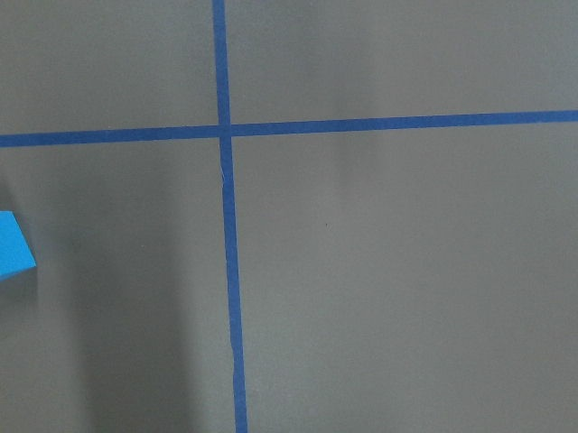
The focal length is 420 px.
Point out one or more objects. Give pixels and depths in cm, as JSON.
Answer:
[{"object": "blue block", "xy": [13, 243], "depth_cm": 32.2}]

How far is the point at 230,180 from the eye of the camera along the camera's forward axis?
0.350 metres

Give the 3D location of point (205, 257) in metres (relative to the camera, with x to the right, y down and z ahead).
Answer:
(-0.070, 0.036, 0.350)

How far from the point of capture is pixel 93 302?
13.54 inches

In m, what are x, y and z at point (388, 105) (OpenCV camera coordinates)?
(0.086, -0.095, 0.359)

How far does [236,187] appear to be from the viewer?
35.1cm

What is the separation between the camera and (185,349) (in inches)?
13.80

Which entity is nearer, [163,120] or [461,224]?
[163,120]

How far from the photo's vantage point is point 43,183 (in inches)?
13.31

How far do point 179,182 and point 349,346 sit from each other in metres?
0.203

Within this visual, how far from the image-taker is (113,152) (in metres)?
0.342

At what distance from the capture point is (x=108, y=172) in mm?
342

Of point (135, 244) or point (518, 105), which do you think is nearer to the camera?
point (135, 244)

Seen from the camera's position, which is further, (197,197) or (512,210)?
(512,210)

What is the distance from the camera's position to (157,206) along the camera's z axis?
0.346 m

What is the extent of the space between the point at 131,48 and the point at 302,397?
1.074 ft

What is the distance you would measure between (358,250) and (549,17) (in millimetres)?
269
